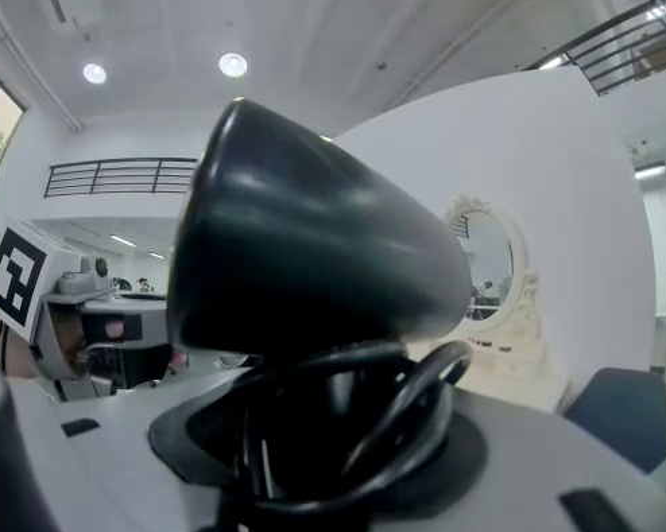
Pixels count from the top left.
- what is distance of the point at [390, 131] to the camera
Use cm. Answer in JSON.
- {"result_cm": 155.3}
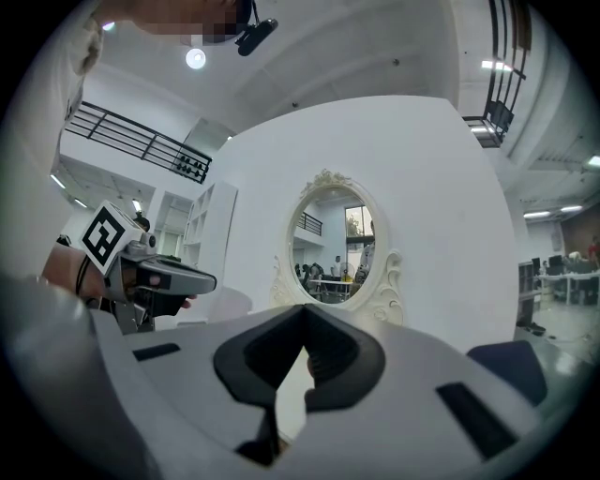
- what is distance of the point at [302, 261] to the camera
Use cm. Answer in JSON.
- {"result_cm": 72.4}
